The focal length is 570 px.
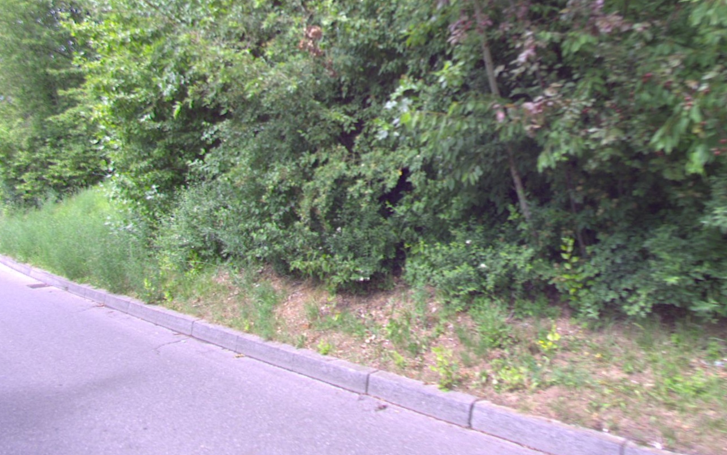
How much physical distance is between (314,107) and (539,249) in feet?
8.26

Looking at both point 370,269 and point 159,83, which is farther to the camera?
point 159,83

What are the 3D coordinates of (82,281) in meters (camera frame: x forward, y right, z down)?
(10.34, -4.73, 0.88)

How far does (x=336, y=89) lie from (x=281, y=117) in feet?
2.78

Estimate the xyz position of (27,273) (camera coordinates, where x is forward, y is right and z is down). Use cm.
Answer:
(1316, -716, 94)

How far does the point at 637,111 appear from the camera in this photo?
3.66 metres

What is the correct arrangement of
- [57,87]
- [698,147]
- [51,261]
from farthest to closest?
[57,87] → [51,261] → [698,147]

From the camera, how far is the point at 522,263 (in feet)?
15.0

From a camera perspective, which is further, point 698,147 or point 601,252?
point 601,252

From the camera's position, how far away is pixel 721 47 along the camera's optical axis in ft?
10.3

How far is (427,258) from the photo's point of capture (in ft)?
18.7

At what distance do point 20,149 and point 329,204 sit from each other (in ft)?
77.2

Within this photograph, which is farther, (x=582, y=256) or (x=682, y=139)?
(x=582, y=256)

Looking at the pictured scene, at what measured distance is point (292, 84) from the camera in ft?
20.1

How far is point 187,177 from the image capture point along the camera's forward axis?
367 inches

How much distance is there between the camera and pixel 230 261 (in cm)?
836

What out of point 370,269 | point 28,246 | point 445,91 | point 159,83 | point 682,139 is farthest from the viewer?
point 28,246

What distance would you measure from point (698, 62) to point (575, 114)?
73cm

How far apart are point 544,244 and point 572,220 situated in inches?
13.3

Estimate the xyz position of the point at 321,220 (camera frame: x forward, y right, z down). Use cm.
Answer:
(602, -42, -7)

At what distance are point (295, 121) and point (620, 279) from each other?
3644 millimetres

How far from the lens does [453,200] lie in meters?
5.41

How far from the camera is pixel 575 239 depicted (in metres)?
4.46
